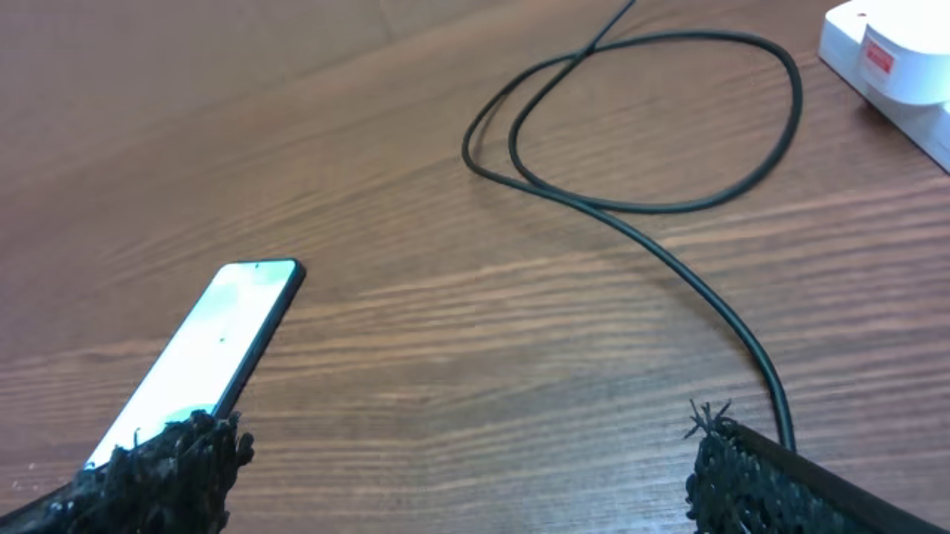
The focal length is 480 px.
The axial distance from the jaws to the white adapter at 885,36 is 6.1 in.
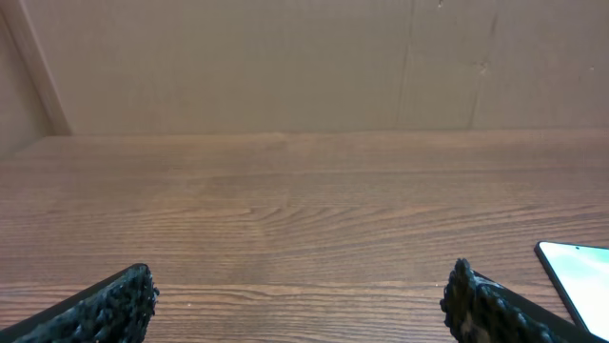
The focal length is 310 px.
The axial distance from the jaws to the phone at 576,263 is 6.3 in.
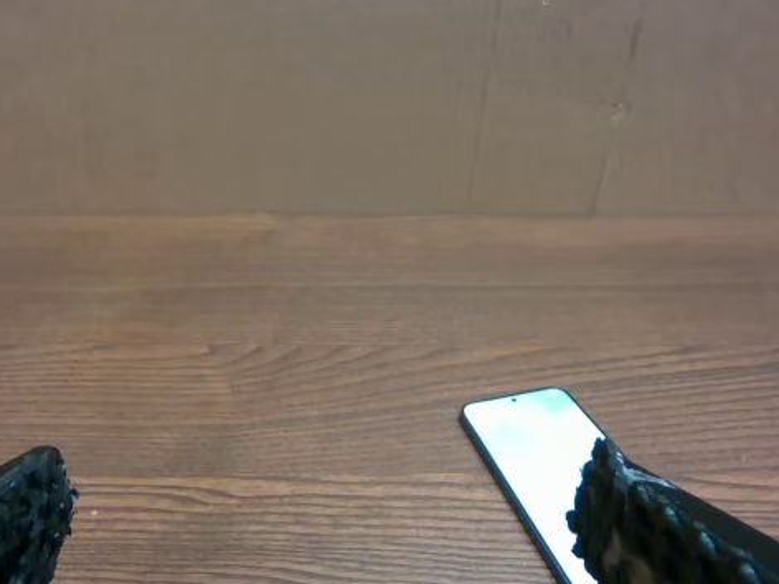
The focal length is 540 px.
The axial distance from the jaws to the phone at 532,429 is 7.0 in.
